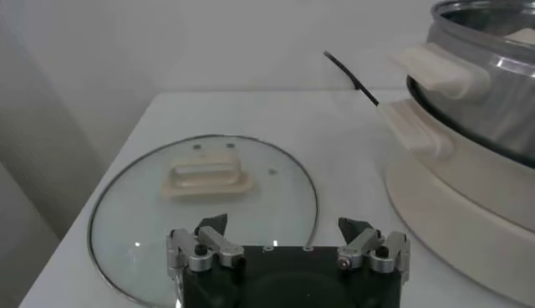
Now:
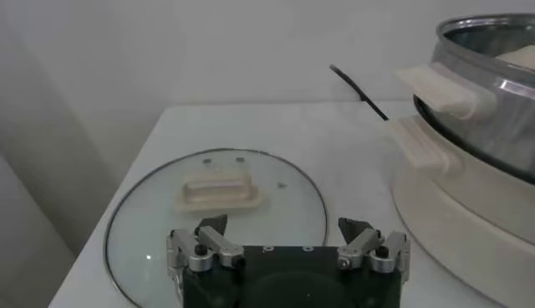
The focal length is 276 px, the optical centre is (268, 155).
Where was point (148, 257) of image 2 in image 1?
[136, 244]
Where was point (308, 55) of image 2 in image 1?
[301, 41]
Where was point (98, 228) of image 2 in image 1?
[82, 213]
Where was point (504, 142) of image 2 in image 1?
[497, 123]
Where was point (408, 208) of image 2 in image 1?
[399, 195]
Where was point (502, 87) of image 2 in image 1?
[499, 65]
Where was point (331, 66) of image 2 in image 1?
[325, 52]
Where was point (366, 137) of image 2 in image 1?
[359, 125]
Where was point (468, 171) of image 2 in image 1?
[460, 153]
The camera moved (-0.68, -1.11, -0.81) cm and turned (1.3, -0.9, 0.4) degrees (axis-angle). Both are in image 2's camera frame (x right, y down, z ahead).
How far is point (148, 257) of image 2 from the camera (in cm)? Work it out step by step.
Match in image 1: (136, 244)
Lens distortion: small
Without the rotation = (136, 244) rotated by (-1.3, 0.9, -0.4) degrees = (141, 251)
Shift in x = 141 − 148 = -7 px, too small to triangulate
Estimated depth ≈ 30.9 cm
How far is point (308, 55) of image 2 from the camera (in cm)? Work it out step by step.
Match in image 1: (301, 41)
Lens distortion: small
Without the rotation = (301, 41) rotated by (-1.3, 0.9, -0.4) degrees = (304, 48)
Shift in y = 48 − 55 = -7 px, too small to triangulate
Estimated depth ≈ 56.6 cm
